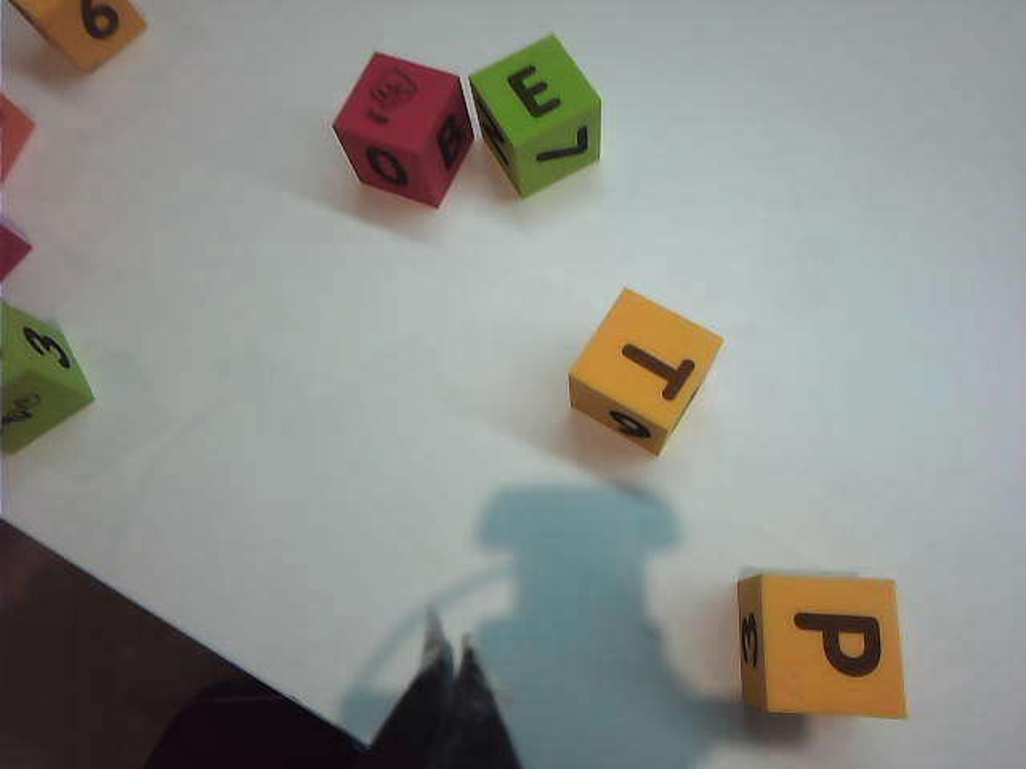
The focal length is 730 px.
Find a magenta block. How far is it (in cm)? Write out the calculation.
Location: (404, 132)
Edge pixels: (344, 107), (469, 148)
Apparent size = sqrt((469 - 344)^2 + (148 - 107)^2) = 132 px
Actual size: about 7.3 cm
Distance from the camera = focal length * actual size / apparent size = 730 * 7.3 / 132 = 40.4 cm
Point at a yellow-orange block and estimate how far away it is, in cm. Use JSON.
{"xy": [821, 636], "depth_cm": 27.8}
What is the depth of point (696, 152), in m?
0.41
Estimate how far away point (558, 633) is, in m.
0.33
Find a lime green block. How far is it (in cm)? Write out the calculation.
Location: (539, 108)
Edge pixels: (510, 55), (569, 172)
Apparent size = sqrt((569 - 510)^2 + (172 - 55)^2) = 131 px
Actual size: about 6.7 cm
Distance from the camera = focal length * actual size / apparent size = 730 * 6.7 / 131 = 37.3 cm
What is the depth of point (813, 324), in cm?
37.1
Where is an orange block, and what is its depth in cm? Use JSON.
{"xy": [87, 31], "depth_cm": 44.7}
